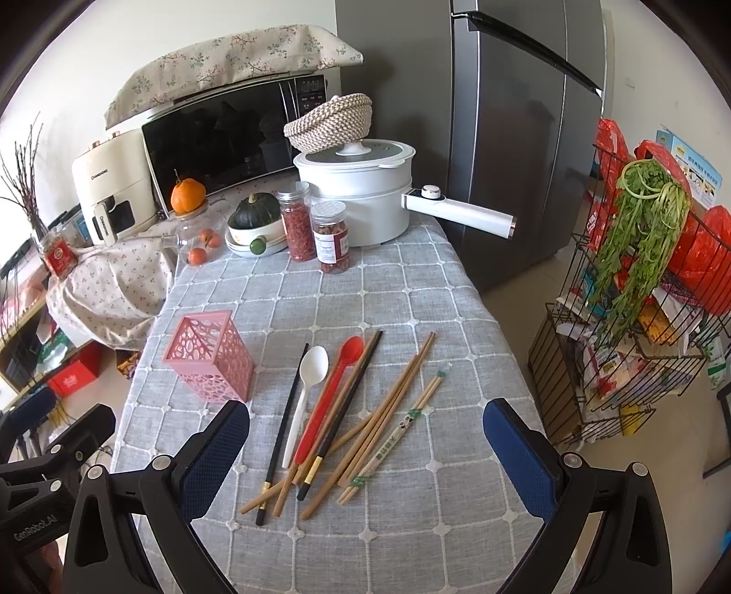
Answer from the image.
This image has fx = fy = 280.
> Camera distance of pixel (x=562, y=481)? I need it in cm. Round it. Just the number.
6
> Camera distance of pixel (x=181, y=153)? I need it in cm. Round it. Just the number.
44
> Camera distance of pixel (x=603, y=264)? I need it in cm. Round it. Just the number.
26
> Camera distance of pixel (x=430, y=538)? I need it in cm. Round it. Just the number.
21
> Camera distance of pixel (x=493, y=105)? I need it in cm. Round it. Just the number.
41
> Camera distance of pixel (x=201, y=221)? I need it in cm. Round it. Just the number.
51
